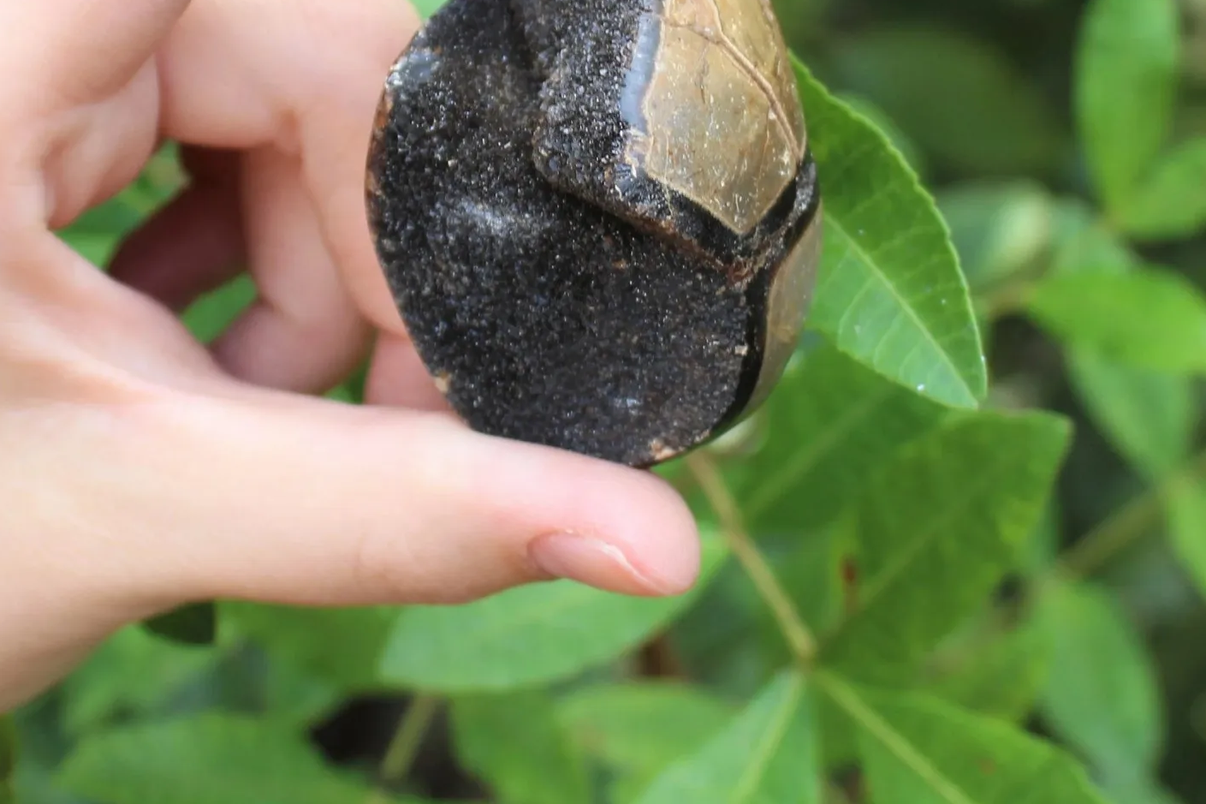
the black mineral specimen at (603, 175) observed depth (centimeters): 24
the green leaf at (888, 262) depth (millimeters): 246
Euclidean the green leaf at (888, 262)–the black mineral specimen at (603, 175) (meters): 0.03
